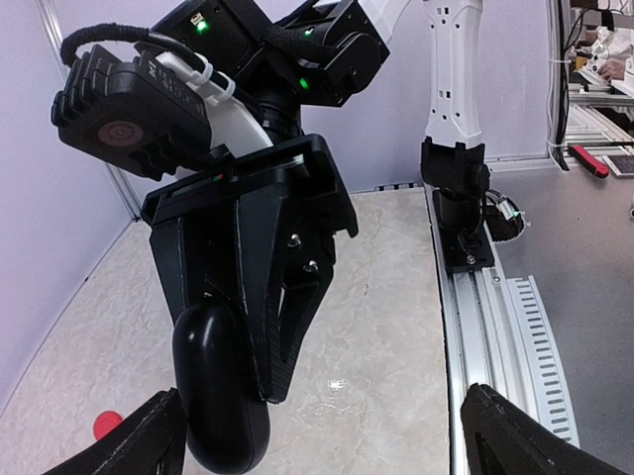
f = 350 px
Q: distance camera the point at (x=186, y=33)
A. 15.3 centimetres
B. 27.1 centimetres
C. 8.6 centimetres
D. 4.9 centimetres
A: A
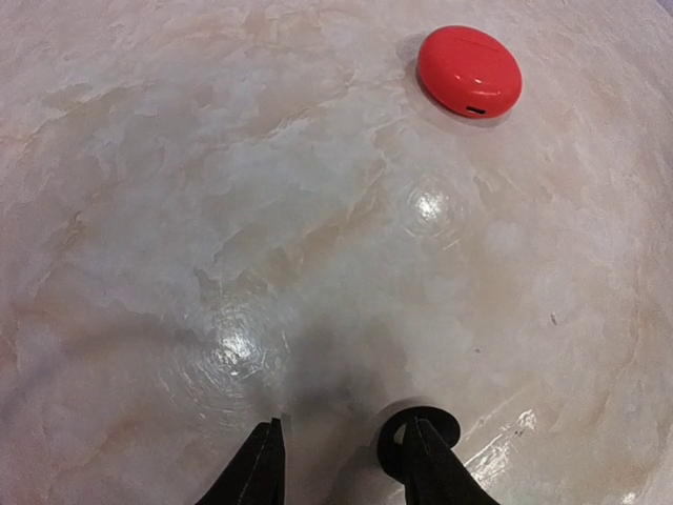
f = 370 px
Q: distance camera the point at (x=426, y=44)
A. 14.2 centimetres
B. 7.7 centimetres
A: A
